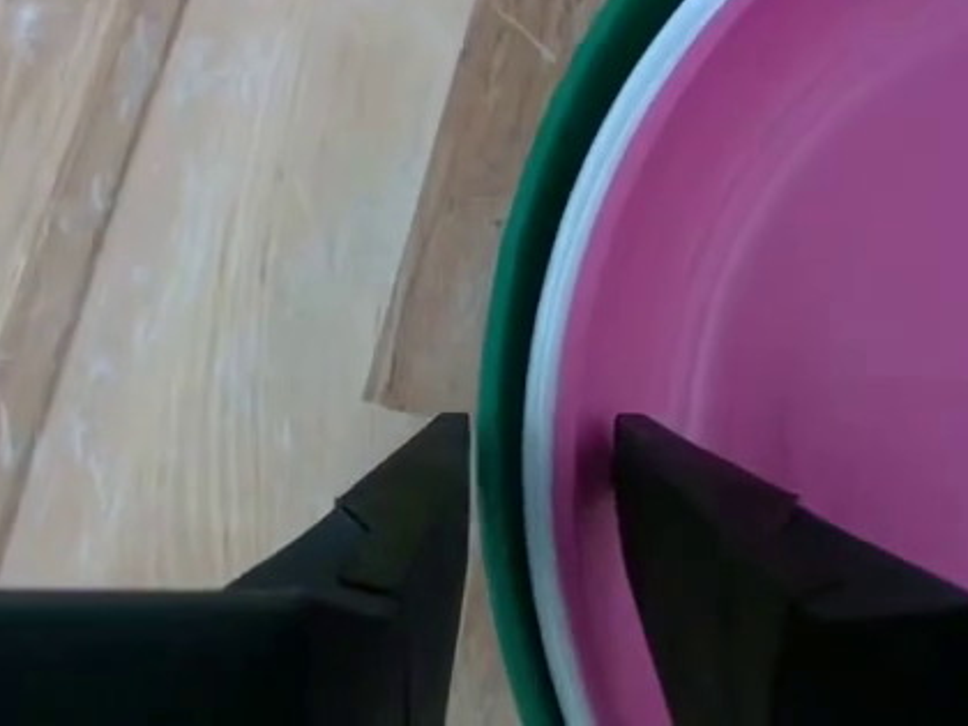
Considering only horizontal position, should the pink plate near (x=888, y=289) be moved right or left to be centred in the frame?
left
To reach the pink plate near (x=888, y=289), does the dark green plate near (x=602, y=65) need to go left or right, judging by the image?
right
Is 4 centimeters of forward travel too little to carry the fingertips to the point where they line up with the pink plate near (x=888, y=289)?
No
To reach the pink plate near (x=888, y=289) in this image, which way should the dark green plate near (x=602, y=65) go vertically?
down
